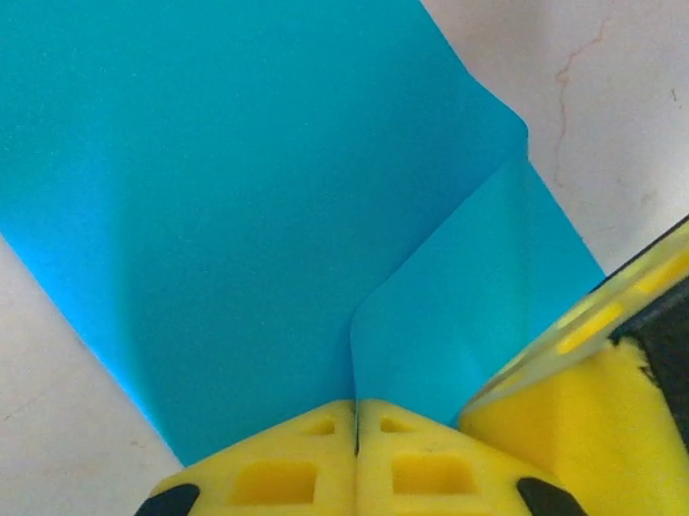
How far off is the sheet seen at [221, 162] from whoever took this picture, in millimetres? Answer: That's 96 millimetres.
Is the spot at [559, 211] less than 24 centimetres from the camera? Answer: yes
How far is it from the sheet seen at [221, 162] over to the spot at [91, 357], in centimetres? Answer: About 4.1 centimetres.
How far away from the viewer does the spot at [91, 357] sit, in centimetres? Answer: It's roughly 8.4 centimetres from the lens.
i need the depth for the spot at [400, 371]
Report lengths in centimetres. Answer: I'd say 10.2 centimetres.
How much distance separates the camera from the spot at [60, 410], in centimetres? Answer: That's 8.2 centimetres.
